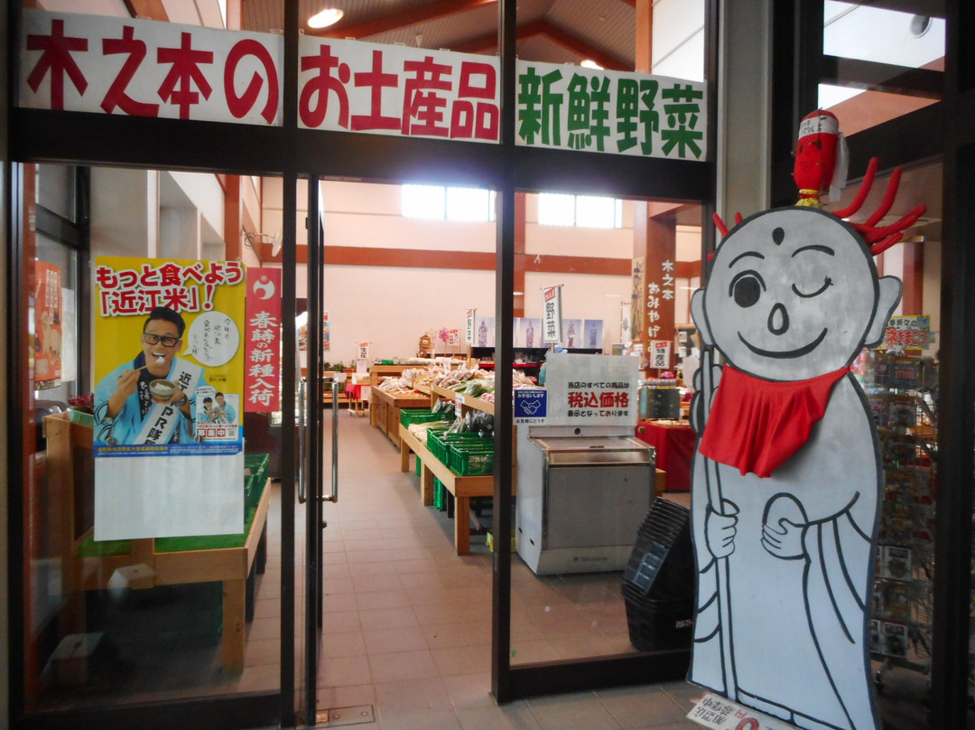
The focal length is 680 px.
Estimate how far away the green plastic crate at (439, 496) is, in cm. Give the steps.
Opposite edges: (439, 479), (439, 511)
Real span ≈ 29.0 cm
Apparent span = 511 − 479 = 32 px
Depth = focal length × real span / apparent span = 680 × 29.0 / 32 = 616.2 cm
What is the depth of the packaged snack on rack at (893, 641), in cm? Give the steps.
Opposite edges: (895, 622), (895, 657)
Real span ≈ 14.2 cm
Apparent span = 657 − 622 = 35 px
Depth = focal length × real span / apparent span = 680 × 14.2 / 35 = 275.9 cm
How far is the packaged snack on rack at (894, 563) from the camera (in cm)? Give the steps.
Opposite edges: (895, 546), (895, 580)
Real span ≈ 14.2 cm
Apparent span = 580 − 546 = 34 px
Depth = focal length × real span / apparent span = 680 × 14.2 / 34 = 284.0 cm
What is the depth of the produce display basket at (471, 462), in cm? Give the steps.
Opposite edges: (449, 460), (493, 460)
Real span ≈ 32.1 cm
Apparent span = 493 − 449 = 44 px
Depth = focal length × real span / apparent span = 680 × 32.1 / 44 = 496.1 cm
